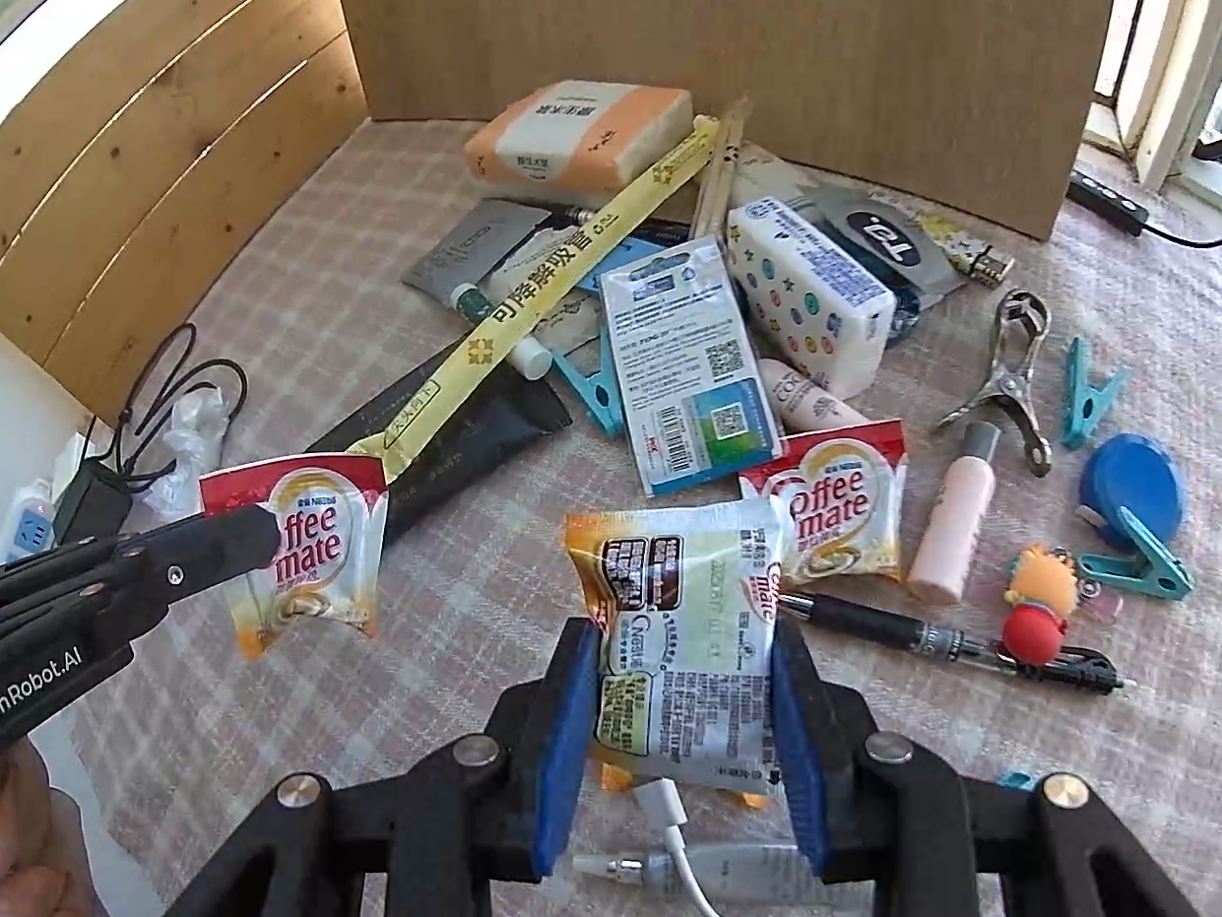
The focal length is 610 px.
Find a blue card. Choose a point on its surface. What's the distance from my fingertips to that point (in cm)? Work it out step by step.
Where the fingertips would meet: pixel (686, 643), depth ≈ 12.9 cm
Blue card: pixel (690, 371), depth ≈ 23.2 cm
Forward = object depth - fingertip depth = 23.2 - 12.9 = 10.3 cm
Right of the fingertips ≈ 0.2 cm
Down from the fingertips ≈ -7.7 cm
Straight-line distance = sqrt(forward^2 + right^2 + down^2) = sqrt(10.3^2 + 0.2^2 + (-7.7)^2) = 12.9 cm
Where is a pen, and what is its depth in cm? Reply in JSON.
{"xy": [954, 638], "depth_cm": 18.3}
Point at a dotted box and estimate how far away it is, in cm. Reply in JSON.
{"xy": [807, 294], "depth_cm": 20.2}
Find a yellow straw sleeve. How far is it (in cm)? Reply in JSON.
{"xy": [541, 284], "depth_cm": 24.9}
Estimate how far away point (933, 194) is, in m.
0.277
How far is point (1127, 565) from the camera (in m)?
0.186
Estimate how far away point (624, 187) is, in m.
0.276
